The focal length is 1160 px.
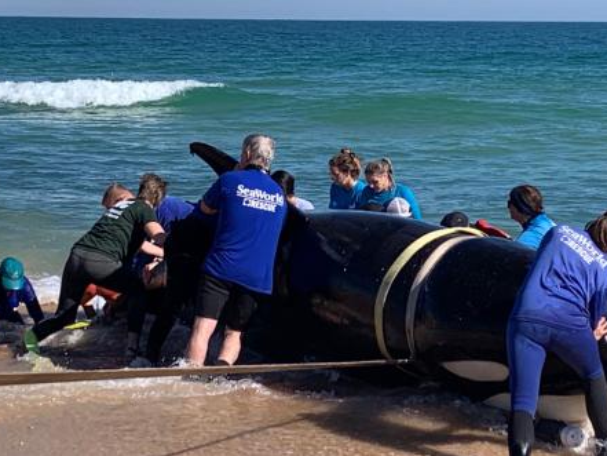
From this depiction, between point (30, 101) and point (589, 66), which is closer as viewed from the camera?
point (30, 101)

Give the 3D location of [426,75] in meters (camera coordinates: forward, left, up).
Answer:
(41.24, -4.35, 5.42)

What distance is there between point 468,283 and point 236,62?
146 feet

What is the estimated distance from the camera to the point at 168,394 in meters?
6.79

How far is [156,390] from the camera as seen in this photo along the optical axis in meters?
6.85

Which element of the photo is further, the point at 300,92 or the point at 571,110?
the point at 300,92

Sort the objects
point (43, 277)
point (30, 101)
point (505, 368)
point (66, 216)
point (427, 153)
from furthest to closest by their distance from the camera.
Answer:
point (30, 101), point (427, 153), point (66, 216), point (43, 277), point (505, 368)

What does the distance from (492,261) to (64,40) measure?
2642 inches

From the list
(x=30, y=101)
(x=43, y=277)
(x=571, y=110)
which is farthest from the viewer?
(x=30, y=101)

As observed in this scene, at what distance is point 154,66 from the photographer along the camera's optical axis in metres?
49.4

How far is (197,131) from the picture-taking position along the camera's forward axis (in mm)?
26090

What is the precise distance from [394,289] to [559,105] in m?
23.7

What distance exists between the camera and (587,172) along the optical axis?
721 inches

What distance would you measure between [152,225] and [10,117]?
878 inches

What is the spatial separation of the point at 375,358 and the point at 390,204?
210 centimetres

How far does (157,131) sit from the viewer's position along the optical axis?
25.8m

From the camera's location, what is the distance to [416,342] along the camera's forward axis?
20.9 ft

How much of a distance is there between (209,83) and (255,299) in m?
31.9

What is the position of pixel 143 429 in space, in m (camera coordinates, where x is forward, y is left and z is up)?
(6.20, 0.85, -1.07)

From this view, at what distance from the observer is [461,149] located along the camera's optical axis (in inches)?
853

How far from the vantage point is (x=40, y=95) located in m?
34.2

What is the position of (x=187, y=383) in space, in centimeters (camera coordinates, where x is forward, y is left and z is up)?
(700, 69, -93)
